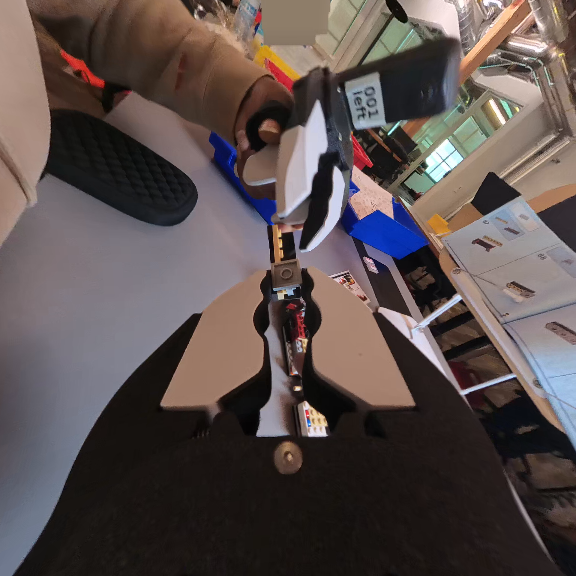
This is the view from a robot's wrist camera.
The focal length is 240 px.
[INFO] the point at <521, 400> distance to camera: 160 centimeters
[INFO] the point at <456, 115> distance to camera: 493 centimeters
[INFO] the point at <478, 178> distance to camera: 447 centimeters
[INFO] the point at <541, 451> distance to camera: 146 centimeters
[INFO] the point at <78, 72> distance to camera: 136 centimeters
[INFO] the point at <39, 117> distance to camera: 18 centimeters
